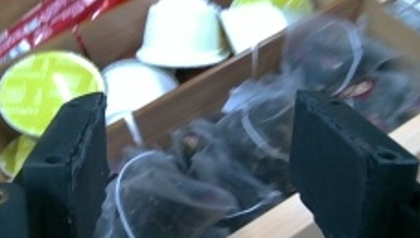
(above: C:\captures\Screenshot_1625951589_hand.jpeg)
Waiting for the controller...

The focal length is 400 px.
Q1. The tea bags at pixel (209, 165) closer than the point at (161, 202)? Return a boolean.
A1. False

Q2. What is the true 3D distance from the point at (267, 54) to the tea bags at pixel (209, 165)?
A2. The distance from the point at (267, 54) to the tea bags at pixel (209, 165) is 63 mm.

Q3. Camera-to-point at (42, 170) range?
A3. Measured from the camera, the point at (42, 170) is 66 mm away.

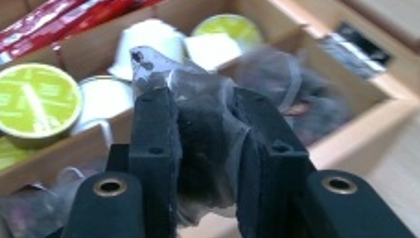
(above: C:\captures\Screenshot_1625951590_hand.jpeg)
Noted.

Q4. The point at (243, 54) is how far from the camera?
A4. The photo places the point at (243, 54) at a depth of 234 mm.

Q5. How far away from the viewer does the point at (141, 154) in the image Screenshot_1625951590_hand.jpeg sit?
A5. The range from the camera to the point at (141, 154) in the image Screenshot_1625951590_hand.jpeg is 74 mm.

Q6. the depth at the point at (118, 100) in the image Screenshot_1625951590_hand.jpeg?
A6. The point at (118, 100) in the image Screenshot_1625951590_hand.jpeg lies at roughly 232 mm from the camera.

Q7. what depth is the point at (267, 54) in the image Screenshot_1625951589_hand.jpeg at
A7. From the look of it, the point at (267, 54) in the image Screenshot_1625951589_hand.jpeg is 199 mm from the camera.

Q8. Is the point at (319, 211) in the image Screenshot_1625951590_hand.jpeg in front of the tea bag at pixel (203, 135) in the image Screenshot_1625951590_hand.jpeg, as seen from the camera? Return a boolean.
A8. True

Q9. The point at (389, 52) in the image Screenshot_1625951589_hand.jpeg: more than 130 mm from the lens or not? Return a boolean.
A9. True

